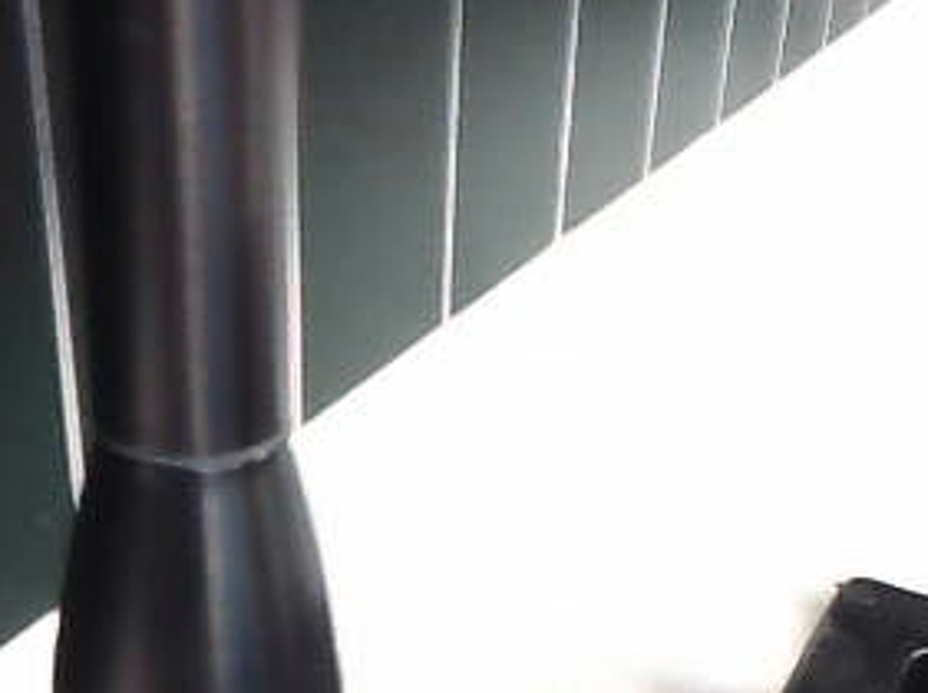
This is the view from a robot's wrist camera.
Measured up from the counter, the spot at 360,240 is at 9.7 cm.
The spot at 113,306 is 16.5 cm above the counter.
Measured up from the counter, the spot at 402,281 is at 7.8 cm.
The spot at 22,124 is 15.4 cm above the counter.
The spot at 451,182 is 9.7 cm above the counter.
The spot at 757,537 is 0.0 cm above the counter.
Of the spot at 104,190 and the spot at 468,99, the spot at 468,99 is lower.
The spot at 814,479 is 0.0 cm above the counter.
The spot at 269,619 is 12.8 cm above the counter.
